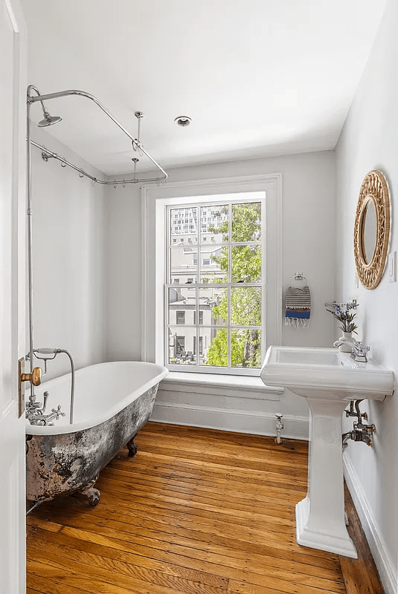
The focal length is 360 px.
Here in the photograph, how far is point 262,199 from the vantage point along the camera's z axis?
3438mm

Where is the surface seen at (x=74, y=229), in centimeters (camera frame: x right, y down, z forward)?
(-111, -61, 319)

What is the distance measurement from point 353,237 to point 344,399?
1.04 metres

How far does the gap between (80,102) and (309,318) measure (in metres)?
2.39

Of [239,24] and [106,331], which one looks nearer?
[239,24]

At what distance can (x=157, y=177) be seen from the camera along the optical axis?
3.58 metres

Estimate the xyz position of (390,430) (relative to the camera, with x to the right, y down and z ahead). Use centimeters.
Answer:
(84, 58, 156)

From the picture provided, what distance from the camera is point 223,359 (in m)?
3.58

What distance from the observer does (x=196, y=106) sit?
241 centimetres

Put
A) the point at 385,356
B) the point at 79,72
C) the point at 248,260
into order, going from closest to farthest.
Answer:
1. the point at 385,356
2. the point at 79,72
3. the point at 248,260

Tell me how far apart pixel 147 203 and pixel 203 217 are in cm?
58

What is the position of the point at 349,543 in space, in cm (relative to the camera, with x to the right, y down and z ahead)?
(73, 120, 174)

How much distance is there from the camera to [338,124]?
2.64 metres

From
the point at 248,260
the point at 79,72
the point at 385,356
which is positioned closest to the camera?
the point at 385,356

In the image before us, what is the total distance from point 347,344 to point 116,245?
2.46 metres

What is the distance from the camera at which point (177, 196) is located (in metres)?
3.49

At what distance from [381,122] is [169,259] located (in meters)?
2.43

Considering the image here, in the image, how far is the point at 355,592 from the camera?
58.7 inches

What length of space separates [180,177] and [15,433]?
3.01m

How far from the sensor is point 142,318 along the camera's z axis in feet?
11.8

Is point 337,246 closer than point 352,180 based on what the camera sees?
No

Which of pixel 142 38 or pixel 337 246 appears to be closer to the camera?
pixel 142 38

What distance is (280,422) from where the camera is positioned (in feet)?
10.0
